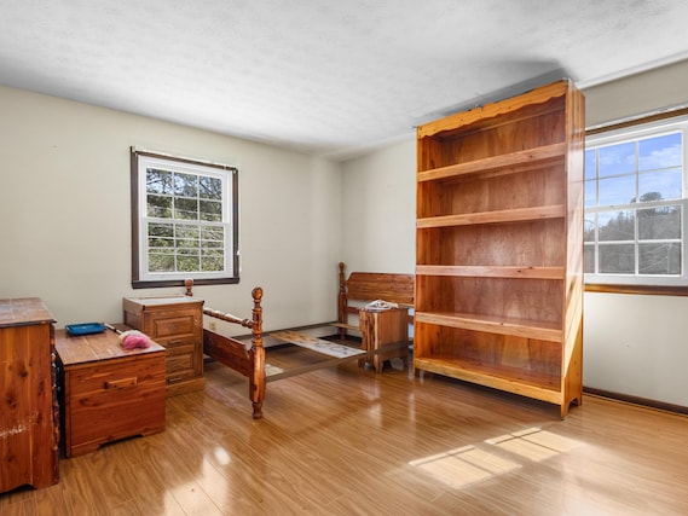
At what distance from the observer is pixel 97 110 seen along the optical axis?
349 cm

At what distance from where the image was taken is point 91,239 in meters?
3.46

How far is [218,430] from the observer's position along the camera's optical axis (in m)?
2.61

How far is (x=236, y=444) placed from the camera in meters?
2.43

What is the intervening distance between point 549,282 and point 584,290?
304 millimetres

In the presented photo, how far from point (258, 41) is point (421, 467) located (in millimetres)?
2845

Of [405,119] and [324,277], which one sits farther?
[324,277]

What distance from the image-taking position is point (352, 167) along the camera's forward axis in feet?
18.0

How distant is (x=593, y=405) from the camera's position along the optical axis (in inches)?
124

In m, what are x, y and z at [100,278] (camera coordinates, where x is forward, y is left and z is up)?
(3.52, 2.33, -0.20)

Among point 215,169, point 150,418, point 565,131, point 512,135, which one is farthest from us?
point 215,169

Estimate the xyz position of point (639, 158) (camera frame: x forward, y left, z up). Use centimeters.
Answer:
(318, -240, 81)

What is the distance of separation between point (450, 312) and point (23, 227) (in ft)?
13.0

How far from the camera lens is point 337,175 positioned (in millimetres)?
5614

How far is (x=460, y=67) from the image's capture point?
114 inches

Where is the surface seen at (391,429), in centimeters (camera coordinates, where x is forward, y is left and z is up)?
(267, -33, -121)

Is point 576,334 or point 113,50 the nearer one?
point 113,50

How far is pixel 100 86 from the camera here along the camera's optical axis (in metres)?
3.06

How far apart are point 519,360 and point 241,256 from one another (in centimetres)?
318

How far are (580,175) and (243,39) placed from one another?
8.92ft

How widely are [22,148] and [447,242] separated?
404 centimetres

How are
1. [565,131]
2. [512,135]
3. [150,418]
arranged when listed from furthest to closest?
[512,135]
[565,131]
[150,418]
